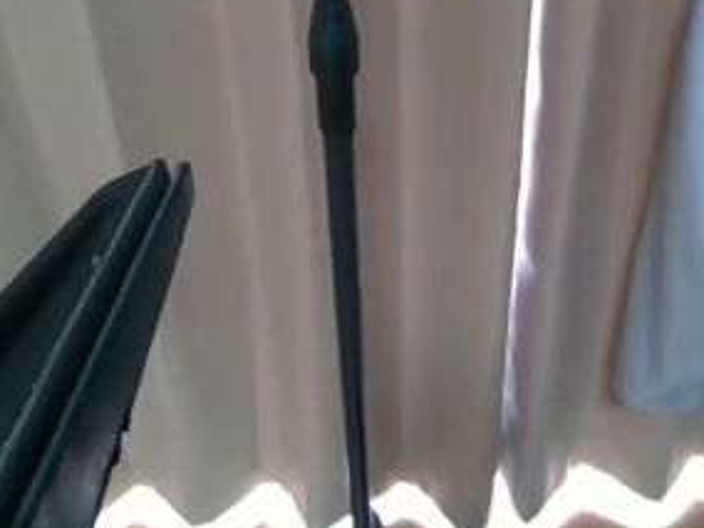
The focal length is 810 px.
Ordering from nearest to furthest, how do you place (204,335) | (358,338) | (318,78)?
1. (318,78)
2. (358,338)
3. (204,335)

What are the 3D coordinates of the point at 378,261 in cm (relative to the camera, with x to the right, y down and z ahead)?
(2.9, -0.5, 89.8)

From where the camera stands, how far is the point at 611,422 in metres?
1.044

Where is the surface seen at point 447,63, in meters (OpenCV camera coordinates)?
(0.087, -0.184, 0.725)

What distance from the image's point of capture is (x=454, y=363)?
0.960 metres

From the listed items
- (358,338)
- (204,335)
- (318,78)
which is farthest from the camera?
(204,335)

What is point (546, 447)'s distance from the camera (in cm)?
103.7

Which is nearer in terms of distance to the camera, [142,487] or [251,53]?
[251,53]

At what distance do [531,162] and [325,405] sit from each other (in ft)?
1.327

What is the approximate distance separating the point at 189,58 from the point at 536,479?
2.304 ft

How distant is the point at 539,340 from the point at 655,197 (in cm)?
22.8

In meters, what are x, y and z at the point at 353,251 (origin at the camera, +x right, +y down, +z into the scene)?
(0.002, -0.011, 0.621)

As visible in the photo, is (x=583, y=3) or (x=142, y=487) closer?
(x=583, y=3)

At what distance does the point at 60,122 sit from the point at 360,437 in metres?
0.398

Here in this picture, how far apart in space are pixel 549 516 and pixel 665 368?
1.301 feet

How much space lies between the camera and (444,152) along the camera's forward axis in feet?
2.584

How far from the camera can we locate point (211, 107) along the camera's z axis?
2.485 ft

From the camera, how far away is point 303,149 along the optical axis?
75.2 cm

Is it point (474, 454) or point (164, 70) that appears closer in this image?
point (164, 70)

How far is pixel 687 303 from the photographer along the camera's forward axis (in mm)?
739

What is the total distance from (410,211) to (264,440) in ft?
1.303

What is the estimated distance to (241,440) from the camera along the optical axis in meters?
1.073

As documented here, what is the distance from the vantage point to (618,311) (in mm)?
888
